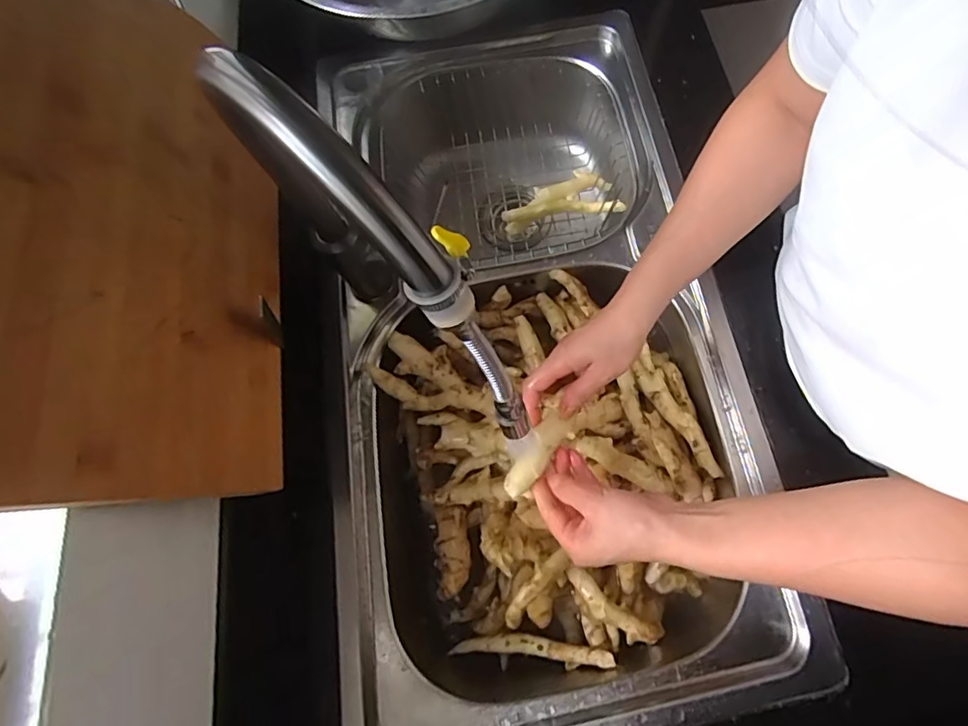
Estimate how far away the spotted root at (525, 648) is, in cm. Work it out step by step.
Edge pixels: (457, 643), (616, 665)
Real size ≈ 15.5 cm
Size in the image = √((616 − 457)² + (665 − 643)²) = 161 px
Focal length ≈ 550 px
Depth = focal length × real size / size in the image = 550 × 15.5 / 161 = 53.0 cm
